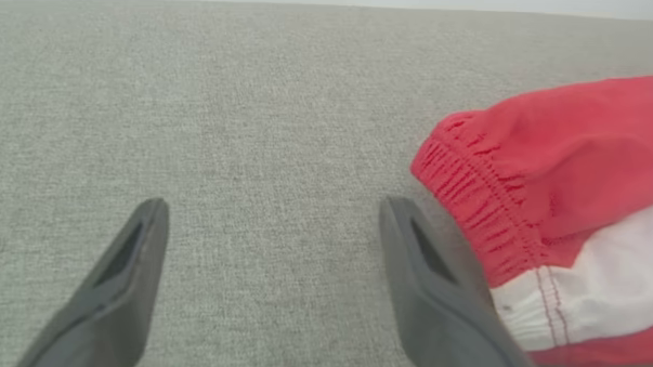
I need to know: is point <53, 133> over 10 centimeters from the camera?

yes

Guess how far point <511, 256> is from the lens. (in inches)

approximately 6.3 inches

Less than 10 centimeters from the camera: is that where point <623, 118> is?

no

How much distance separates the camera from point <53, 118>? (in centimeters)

approximately 25.3 centimeters

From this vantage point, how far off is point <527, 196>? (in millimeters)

approximately 168 millimeters

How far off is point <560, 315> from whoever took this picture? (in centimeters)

approximately 16.0 centimeters

